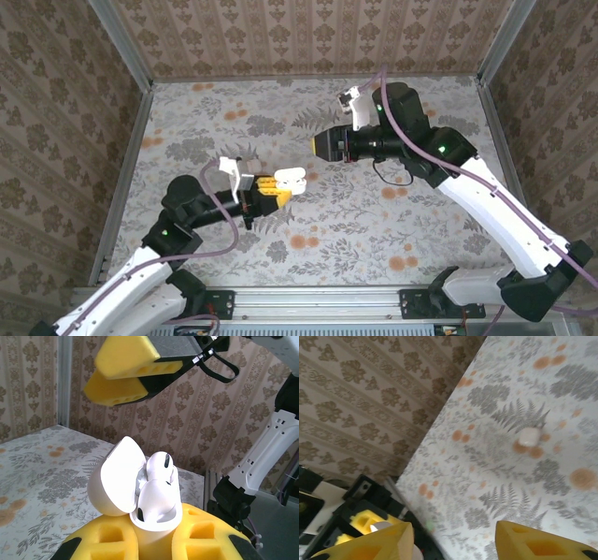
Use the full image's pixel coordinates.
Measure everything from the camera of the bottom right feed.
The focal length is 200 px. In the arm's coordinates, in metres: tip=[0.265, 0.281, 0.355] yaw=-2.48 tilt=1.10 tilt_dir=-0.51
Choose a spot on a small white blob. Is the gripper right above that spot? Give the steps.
Small white blob: pixel (530, 437)
Going straight down, the gripper lands at: (575, 556)
Error right in the picture ≈ -0.017 m
Error up in the picture ≈ 0.238 m
Picture right, in the arm's axes = (cos(yaw), sin(yaw)) = (cos(-2.48), sin(-2.48)) = (-0.789, -0.614)
Picture up, in the arm's axes = (-sin(yaw), cos(yaw)) = (0.614, -0.789)
Move = error right * picture right + error up * picture up = -0.017 * (-0.789, -0.614) + 0.238 * (0.614, -0.789) = (0.160, -0.177) m
Goal = tip + move = (0.265, 0.281) + (0.160, -0.177) = (0.425, 0.104) m
Length of the move = sqrt(0.160^2 + (-0.177)^2) = 0.239 m
Lined up (within 0.02 m)? 0.239 >= 0.02, so no
